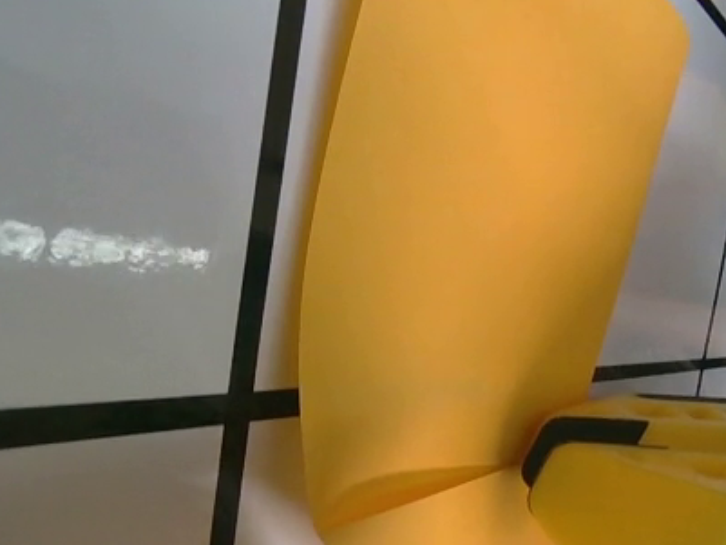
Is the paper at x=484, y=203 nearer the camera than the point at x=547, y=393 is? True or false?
True

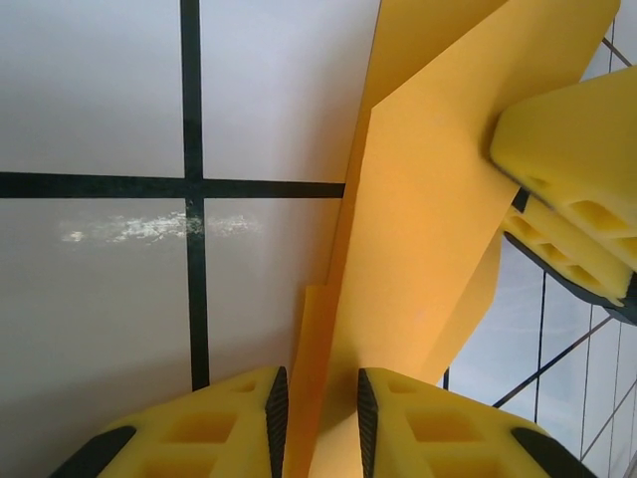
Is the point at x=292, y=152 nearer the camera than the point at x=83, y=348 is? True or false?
False

